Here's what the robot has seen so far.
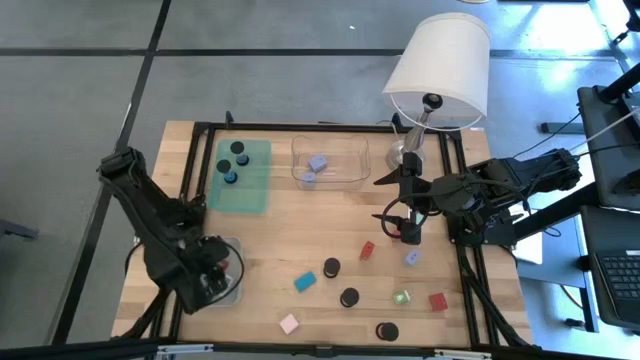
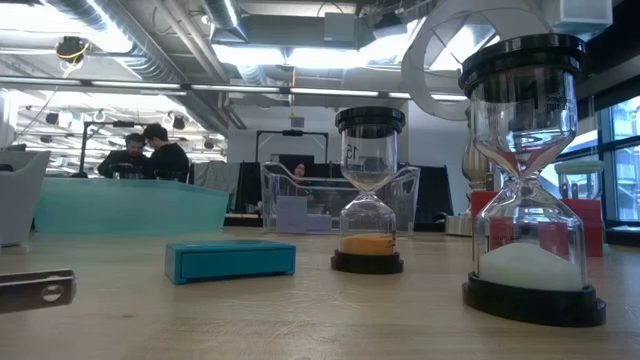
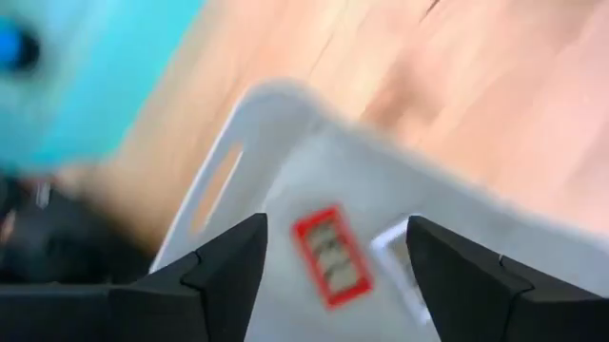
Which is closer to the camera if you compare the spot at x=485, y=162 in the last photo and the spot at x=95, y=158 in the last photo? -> spot at x=485, y=162 in the last photo
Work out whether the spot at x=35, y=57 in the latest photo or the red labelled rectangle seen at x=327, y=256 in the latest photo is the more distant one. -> spot at x=35, y=57 in the latest photo
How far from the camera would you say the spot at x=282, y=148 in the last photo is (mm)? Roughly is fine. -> 228
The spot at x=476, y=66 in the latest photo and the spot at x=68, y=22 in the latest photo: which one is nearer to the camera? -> spot at x=476, y=66 in the latest photo
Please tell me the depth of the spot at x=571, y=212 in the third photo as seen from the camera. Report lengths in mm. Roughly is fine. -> 201
